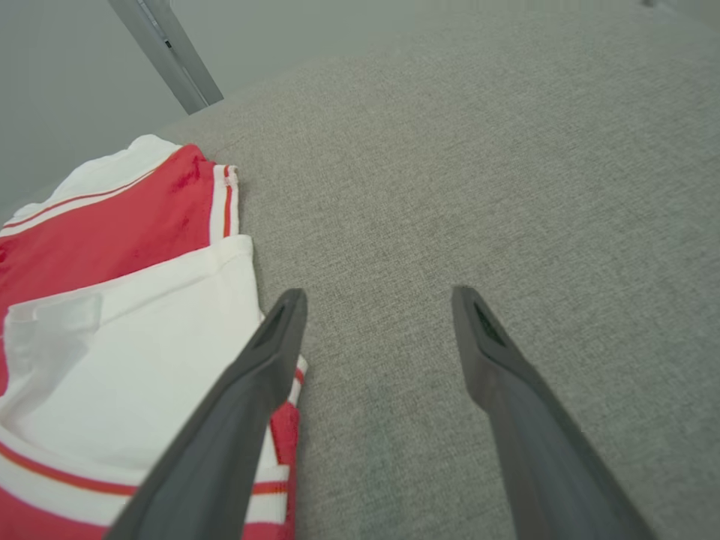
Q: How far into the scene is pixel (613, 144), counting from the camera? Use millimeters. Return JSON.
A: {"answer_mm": 179}
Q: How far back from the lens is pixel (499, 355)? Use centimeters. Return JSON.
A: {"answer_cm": 8.1}
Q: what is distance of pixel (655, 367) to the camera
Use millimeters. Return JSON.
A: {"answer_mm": 121}
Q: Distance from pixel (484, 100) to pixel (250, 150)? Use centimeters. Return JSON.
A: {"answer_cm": 16.2}
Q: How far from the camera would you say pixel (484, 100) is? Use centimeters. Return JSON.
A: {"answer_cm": 22.7}
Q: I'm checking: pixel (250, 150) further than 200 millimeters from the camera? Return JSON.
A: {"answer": true}
